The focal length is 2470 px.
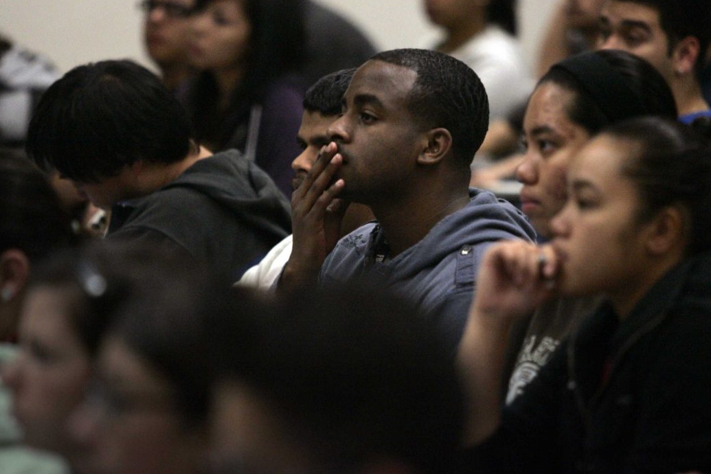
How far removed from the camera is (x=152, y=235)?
541 centimetres

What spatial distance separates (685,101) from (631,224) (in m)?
2.72

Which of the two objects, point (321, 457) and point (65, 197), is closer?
point (321, 457)

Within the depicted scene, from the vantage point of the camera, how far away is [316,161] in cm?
502

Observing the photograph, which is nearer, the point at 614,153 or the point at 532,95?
the point at 614,153

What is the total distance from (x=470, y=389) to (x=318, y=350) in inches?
12.8

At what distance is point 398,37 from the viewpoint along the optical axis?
533 inches

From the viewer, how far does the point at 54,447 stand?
318cm

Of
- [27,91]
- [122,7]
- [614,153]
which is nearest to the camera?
[614,153]

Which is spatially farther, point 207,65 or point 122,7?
point 122,7

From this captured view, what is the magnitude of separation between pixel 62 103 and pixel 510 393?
1849 mm

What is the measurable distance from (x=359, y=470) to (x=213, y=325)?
56cm

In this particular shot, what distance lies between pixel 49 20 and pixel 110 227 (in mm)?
7340

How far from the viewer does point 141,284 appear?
3.10m

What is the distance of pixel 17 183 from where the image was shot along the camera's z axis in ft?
14.3

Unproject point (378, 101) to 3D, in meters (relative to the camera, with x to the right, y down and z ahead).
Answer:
(0.04, -0.27, 4.87)

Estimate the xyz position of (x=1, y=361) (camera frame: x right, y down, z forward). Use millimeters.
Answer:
(-545, 192, 3814)

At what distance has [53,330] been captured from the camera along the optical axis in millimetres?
3199

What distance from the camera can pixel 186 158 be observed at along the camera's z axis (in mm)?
6024

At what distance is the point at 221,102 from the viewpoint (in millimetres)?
7715

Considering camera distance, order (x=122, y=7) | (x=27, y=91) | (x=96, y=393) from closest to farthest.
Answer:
(x=96, y=393), (x=27, y=91), (x=122, y=7)

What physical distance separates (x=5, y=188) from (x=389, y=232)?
90 centimetres

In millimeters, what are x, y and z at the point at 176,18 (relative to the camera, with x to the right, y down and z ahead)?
(-669, -814, 9235)
